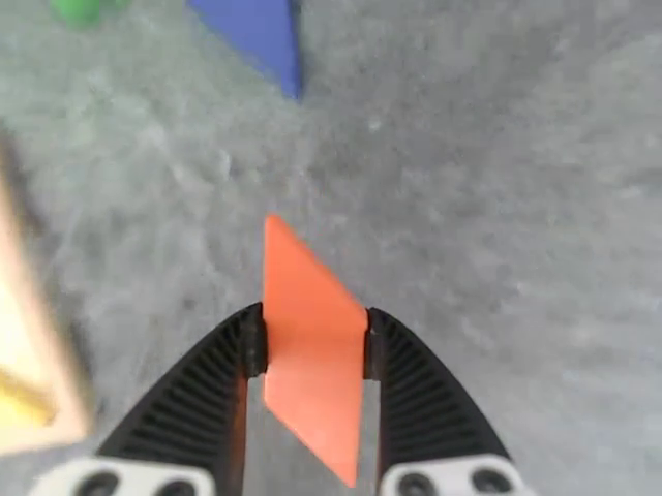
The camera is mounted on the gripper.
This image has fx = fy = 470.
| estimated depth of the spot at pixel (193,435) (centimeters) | 8.2 |
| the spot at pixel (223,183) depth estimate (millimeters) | 173 |
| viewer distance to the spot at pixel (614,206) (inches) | 7.0 |
